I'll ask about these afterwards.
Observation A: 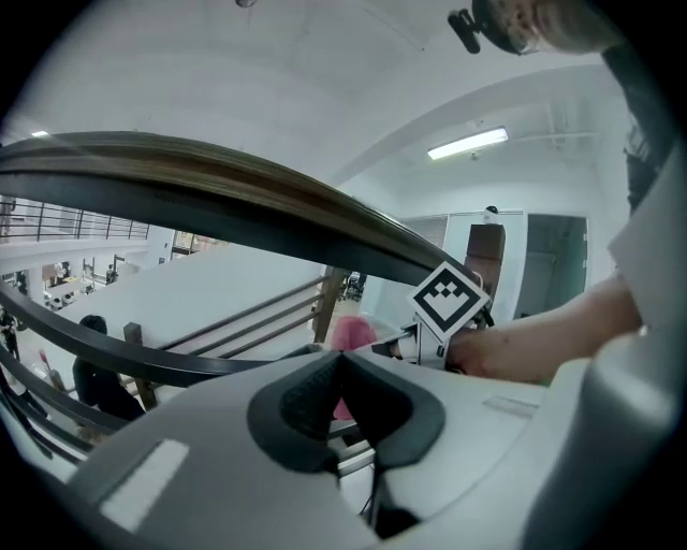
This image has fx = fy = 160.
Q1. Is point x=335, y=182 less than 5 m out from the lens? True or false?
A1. True

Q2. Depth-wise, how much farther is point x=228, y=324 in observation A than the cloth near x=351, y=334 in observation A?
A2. 1.03 m

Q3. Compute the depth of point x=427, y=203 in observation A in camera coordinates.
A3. 2.73 m

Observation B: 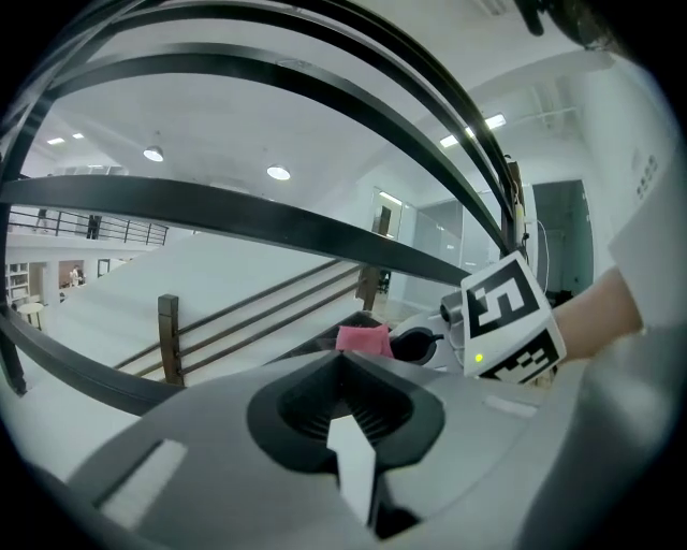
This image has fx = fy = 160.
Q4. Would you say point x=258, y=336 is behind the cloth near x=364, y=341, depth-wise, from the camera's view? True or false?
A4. True

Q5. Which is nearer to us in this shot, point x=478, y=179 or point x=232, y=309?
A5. Point x=232, y=309

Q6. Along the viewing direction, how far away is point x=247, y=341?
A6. 1.29 m

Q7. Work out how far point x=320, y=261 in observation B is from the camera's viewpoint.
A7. 1.52 m

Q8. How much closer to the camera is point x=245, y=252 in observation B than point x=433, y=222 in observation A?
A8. 1.47 m

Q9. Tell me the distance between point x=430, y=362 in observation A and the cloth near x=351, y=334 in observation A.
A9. 0.13 m

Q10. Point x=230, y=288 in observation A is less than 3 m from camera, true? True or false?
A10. True

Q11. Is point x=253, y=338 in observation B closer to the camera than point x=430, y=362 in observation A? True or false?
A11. False

